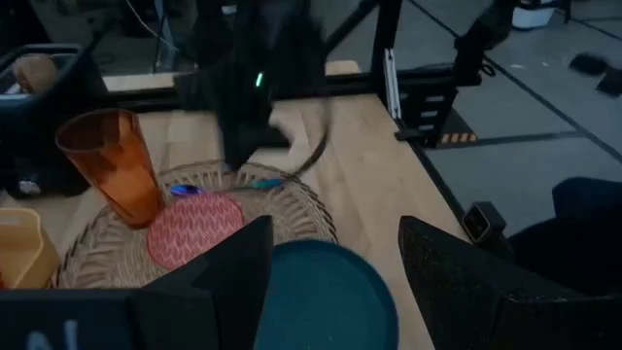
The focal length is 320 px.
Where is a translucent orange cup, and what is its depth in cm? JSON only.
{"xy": [111, 154], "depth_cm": 36.9}
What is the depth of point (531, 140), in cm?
204.7
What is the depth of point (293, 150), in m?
0.61
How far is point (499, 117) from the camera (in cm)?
223.5
